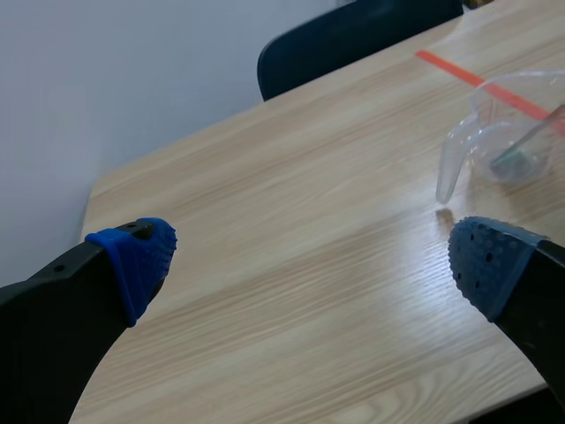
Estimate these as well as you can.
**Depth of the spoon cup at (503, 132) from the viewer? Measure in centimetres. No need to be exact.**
Somewhere near 32 cm.

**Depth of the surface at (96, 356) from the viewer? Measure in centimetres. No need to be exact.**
Somewhere near 8 cm.

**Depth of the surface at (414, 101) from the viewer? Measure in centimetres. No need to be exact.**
Somewhere near 53 cm.

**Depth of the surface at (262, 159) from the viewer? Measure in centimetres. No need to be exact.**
Somewhere near 54 cm.

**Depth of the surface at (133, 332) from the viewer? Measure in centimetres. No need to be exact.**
Somewhere near 39 cm.

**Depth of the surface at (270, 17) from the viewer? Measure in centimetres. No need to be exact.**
Somewhere near 74 cm.

